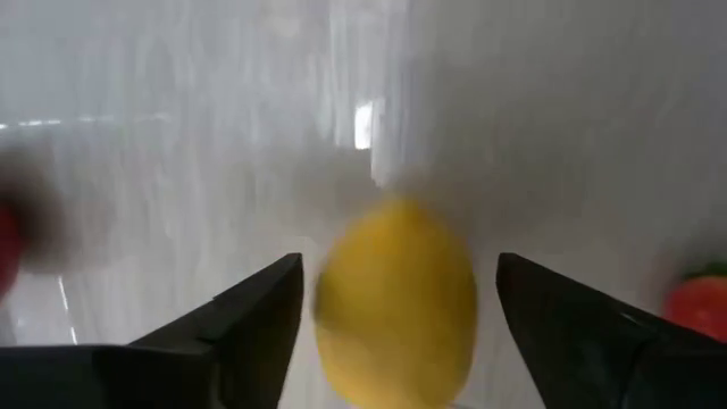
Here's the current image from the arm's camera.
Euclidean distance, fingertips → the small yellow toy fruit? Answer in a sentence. The small yellow toy fruit sits 1.6 centimetres from the gripper's fingertips.
